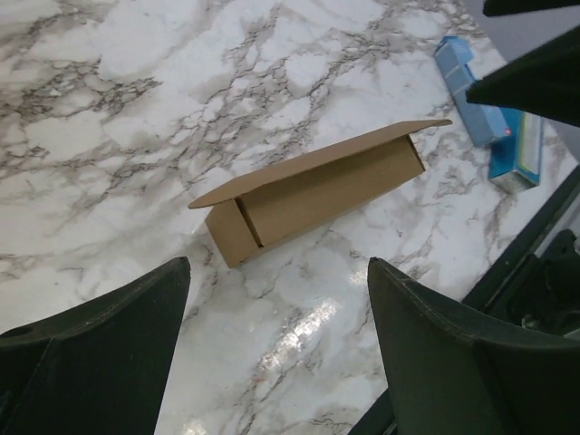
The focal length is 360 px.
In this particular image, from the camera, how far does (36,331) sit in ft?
0.246

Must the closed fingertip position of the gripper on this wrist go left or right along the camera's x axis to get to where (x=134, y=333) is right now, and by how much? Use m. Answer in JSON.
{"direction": "left", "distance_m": 0.038}

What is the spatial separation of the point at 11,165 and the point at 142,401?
0.270 metres

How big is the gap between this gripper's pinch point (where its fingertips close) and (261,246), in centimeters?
9.7

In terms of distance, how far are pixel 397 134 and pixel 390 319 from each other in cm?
19.1

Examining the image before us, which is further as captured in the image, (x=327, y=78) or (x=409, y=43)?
(x=409, y=43)

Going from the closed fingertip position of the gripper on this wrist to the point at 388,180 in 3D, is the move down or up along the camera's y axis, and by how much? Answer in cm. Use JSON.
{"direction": "up", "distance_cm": 5.4}

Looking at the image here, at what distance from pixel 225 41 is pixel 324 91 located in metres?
0.127

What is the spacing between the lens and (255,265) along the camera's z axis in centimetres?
33.3

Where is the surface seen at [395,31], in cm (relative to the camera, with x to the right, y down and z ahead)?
(15.1, -27.9, 51.4)

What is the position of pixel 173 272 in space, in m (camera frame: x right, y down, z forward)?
(-0.044, 0.019, 0.131)

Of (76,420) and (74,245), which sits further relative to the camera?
(74,245)

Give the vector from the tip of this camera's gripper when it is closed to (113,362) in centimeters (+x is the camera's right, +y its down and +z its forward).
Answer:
(-3.8, 1.7, -6.1)

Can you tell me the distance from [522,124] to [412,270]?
288 millimetres

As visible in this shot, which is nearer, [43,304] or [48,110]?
[43,304]

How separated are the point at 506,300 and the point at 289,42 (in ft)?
1.363

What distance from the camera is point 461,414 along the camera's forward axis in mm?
70

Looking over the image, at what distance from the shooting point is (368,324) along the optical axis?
360 mm

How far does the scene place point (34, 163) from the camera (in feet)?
0.941

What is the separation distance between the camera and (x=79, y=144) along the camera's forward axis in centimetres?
30.4

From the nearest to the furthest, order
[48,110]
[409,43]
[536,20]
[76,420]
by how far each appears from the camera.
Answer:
1. [76,420]
2. [48,110]
3. [409,43]
4. [536,20]

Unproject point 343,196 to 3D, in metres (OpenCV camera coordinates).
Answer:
(0.040, -0.020, 0.280)

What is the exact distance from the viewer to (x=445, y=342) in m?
0.076

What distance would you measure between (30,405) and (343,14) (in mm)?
538

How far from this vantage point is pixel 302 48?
43.5 cm

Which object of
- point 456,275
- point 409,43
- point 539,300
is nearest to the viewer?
point 456,275

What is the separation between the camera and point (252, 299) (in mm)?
323
